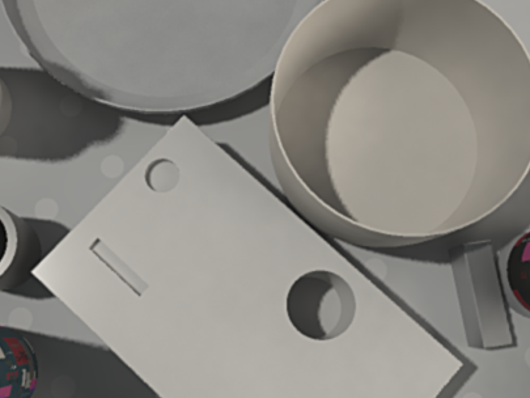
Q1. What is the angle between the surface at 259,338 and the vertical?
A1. 90°

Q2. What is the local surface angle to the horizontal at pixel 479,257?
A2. 0°

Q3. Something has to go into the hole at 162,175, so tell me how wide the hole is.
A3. 1.8 cm

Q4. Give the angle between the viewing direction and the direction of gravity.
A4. 13°

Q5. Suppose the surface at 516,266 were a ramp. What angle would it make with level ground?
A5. 90°

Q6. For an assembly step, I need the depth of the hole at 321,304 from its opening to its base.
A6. 3.9 cm

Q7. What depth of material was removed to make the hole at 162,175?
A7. 0.4 cm

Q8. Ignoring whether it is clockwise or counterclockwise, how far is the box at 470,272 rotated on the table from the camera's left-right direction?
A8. 81°

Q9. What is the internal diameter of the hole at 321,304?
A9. 3.5 cm

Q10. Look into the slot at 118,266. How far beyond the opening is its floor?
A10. 0.3 cm

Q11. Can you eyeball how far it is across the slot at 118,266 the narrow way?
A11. 0.7 cm

